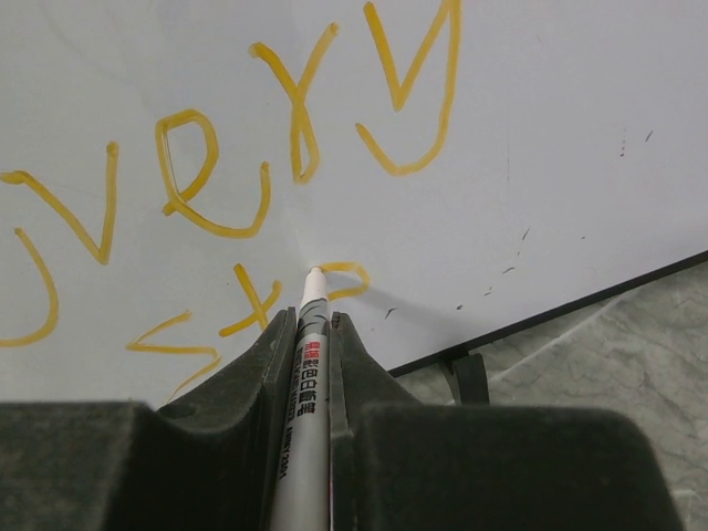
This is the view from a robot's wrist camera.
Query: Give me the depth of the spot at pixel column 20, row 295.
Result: Roughly 0.170 meters from the viewpoint.
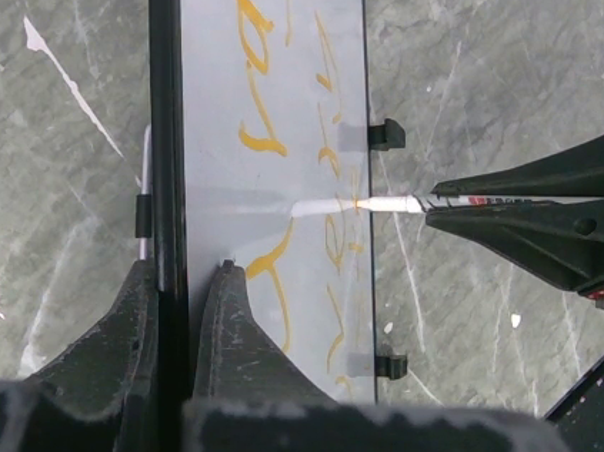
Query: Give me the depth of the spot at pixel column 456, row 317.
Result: Roughly 0.460 meters from the viewpoint.
